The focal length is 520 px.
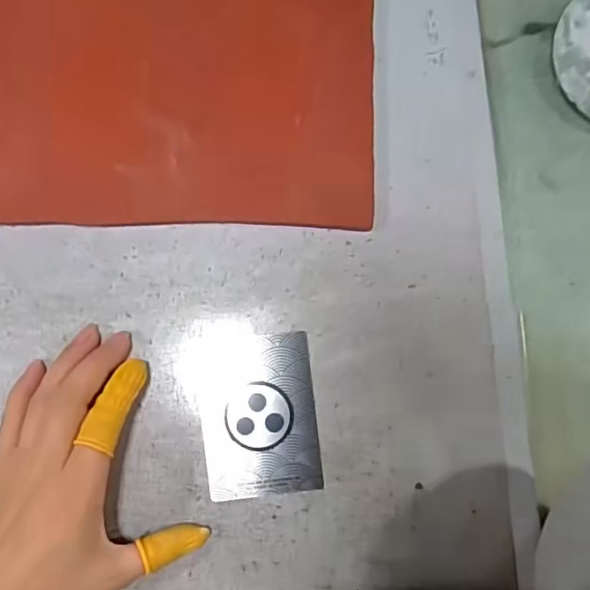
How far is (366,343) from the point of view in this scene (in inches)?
11.38

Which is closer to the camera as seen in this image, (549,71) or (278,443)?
(278,443)

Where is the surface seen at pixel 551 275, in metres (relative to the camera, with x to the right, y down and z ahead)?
(0.145, -0.009, 0.307)

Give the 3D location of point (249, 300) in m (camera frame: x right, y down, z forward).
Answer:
(-0.025, 0.004, 0.287)

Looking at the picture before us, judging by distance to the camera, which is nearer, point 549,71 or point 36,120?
point 36,120

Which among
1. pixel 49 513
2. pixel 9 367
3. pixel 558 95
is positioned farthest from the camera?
pixel 558 95

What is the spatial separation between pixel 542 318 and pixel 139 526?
9.98 inches

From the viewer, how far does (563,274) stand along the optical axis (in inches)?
12.14

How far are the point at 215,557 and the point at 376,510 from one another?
92mm

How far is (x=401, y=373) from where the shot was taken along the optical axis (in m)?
0.288

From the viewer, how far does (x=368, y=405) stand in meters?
0.283

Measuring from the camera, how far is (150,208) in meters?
0.283

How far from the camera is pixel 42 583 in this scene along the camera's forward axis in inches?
8.69

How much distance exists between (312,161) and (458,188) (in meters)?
0.083

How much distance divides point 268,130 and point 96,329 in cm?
14.3

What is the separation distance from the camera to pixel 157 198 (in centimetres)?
28.5

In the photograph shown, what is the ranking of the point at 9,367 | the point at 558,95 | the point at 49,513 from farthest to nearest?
the point at 558,95
the point at 9,367
the point at 49,513

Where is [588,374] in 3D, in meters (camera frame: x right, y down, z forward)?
(0.166, 0.046, 0.301)

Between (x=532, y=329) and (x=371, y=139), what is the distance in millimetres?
138

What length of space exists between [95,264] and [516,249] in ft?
0.769

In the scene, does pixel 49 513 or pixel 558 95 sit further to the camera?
pixel 558 95

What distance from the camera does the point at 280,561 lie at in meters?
0.266

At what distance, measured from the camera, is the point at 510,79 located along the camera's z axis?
31.8cm
